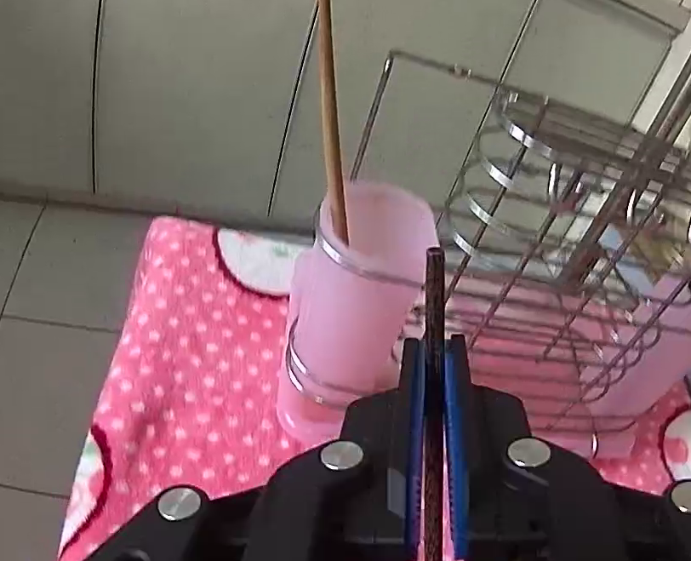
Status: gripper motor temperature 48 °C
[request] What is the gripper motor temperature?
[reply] 48 °C
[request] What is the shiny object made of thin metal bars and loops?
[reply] It is a metal wire rack.
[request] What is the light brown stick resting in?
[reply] A pink plastic cup
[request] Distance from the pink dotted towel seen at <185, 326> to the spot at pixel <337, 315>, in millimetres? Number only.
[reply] 158
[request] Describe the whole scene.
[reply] A black gripper with blue pads holds a thin dark stick in front of a wire rack with pink plastic containers. The rack stands on a pink cloth with white dots, and a light brown stick leans in one container. Pale tiles are visible behind and to the left.
